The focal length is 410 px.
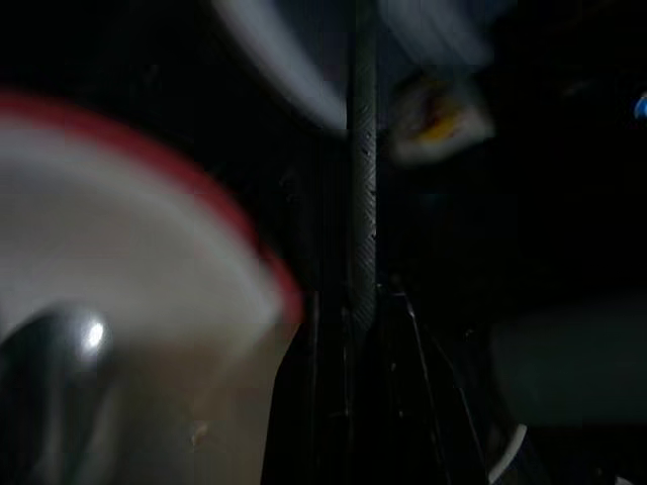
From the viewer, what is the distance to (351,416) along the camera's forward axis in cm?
6.9

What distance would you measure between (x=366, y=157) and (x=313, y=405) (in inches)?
2.08

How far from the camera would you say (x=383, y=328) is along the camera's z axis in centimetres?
8.2

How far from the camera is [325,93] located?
31.0 centimetres

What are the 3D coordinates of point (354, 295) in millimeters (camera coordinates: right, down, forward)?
(6, 12, 88)

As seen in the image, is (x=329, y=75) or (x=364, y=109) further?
(x=329, y=75)

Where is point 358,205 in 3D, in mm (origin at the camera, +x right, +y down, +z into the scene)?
(7, -8, 91)

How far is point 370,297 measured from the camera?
0.289ft

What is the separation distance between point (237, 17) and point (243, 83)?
0.05 metres

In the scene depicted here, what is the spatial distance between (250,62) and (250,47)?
11 millimetres

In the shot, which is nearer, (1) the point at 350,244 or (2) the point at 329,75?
(1) the point at 350,244

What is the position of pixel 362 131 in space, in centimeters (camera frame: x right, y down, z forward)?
(0.8, -2.5, 9.4)

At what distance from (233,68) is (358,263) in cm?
21.8

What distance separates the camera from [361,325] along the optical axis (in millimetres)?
85

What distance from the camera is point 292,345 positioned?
3.19 inches

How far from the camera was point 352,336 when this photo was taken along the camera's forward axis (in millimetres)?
83

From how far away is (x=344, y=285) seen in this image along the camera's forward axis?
9.0 cm

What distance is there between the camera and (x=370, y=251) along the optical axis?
0.09m

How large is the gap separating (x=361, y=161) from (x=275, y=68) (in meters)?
0.23
